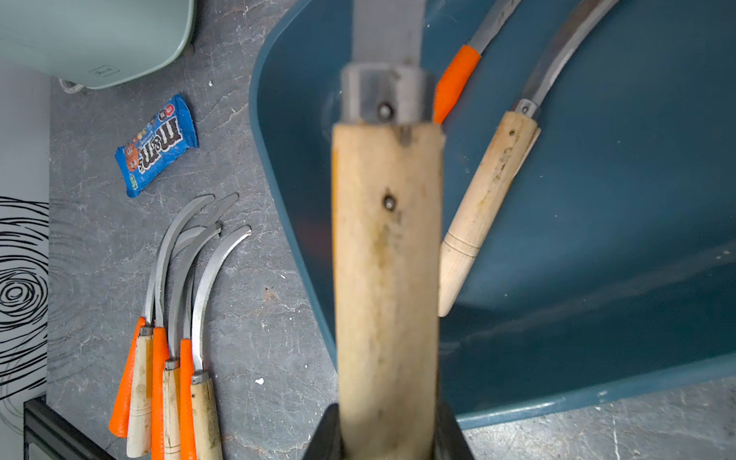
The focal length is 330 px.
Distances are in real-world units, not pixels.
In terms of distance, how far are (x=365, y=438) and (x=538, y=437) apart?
200mm

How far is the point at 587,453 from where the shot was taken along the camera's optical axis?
0.193 metres

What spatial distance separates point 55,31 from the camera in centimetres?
30.1

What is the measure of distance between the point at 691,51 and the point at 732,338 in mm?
137

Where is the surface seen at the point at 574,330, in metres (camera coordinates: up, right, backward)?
(-0.055, 0.121, -0.182)

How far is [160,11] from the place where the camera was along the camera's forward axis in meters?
0.316

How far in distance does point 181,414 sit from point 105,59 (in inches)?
13.91

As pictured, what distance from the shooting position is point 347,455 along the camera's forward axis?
70 millimetres

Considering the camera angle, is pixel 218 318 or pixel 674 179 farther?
pixel 218 318

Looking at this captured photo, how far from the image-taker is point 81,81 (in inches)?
16.01

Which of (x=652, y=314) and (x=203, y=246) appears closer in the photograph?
(x=652, y=314)

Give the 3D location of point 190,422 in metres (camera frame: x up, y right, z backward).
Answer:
(-0.192, -0.189, -0.357)

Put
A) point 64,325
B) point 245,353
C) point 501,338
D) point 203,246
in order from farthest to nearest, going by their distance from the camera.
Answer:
point 64,325 → point 203,246 → point 245,353 → point 501,338

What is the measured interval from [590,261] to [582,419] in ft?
0.304

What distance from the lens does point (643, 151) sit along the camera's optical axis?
0.173 meters

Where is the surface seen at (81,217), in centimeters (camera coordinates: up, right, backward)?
(1.6, -41.3, -49.6)

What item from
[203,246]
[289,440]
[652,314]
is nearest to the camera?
[652,314]

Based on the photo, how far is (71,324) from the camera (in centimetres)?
51.9

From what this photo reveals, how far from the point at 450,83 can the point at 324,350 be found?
224 millimetres

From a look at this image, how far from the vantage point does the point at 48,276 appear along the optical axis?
21.86 inches

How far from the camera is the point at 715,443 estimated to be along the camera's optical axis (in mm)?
164

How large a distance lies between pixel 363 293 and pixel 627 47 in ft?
0.703

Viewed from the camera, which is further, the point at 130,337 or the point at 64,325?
the point at 64,325
